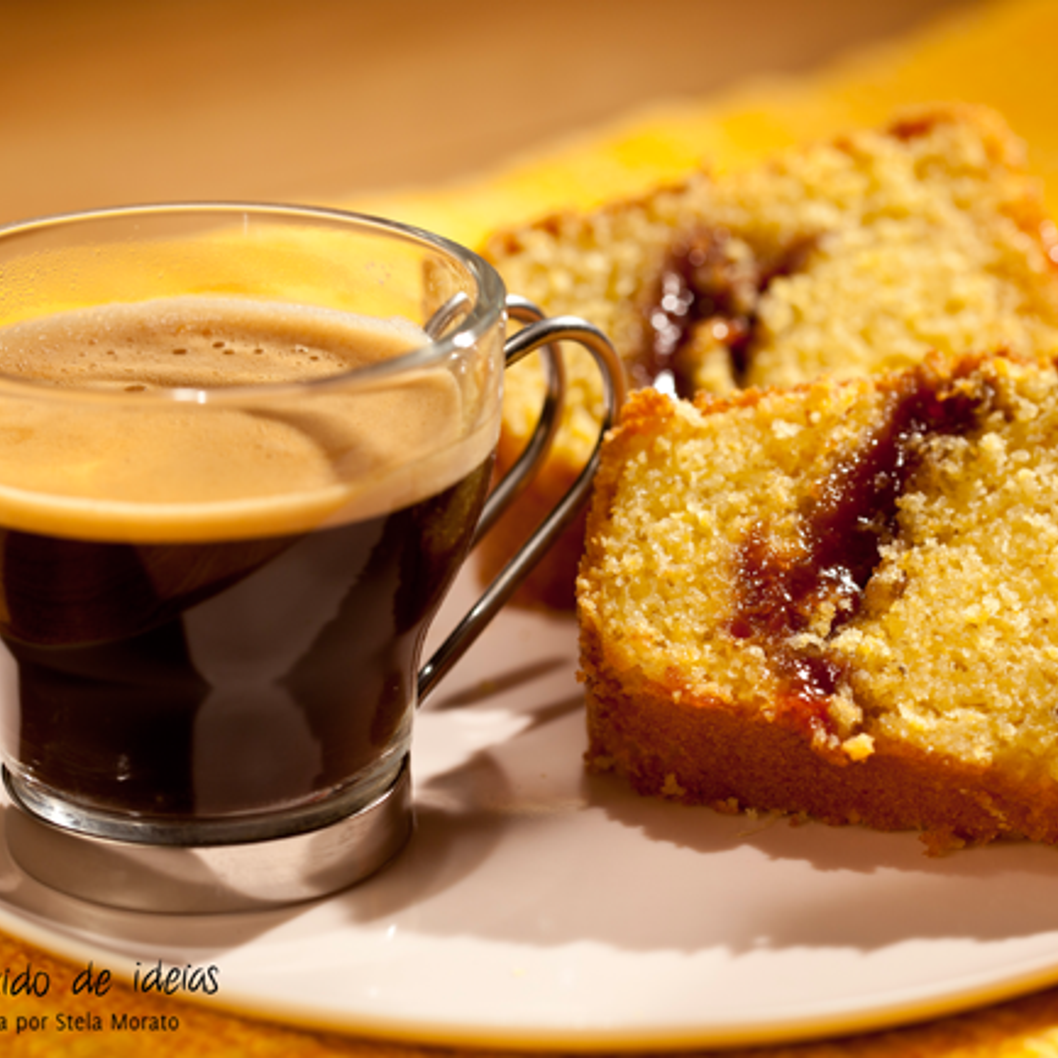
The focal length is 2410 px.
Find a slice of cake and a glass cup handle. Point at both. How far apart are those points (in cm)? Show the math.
Slice of cake: at (932, 599), depth ≈ 25.7 cm
Glass cup handle: at (529, 467), depth ≈ 27.7 cm
Offset across the image ≈ 4.6 cm
Depth offset = 27.7 − 25.7 = 2.0 cm
Straight-line distance = √(offset across the image² + depth offset²) = √(4.6² + 2.0²) = 5.0 cm
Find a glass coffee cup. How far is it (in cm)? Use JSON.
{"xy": [208, 526], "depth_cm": 22.2}
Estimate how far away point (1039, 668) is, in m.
0.25
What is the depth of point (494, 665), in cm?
28.8
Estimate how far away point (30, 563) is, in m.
0.23
